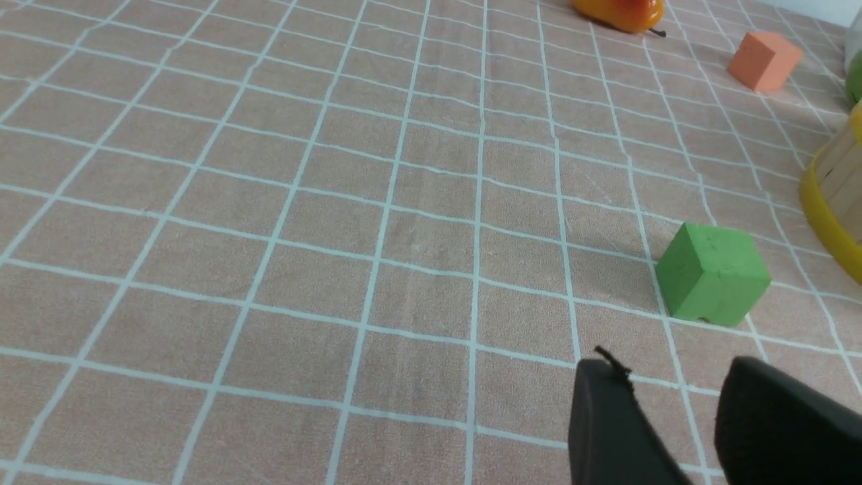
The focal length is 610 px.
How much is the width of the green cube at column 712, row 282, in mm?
Something like 51 millimeters.
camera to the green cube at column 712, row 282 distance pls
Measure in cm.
Its depth is about 25.9 centimeters.
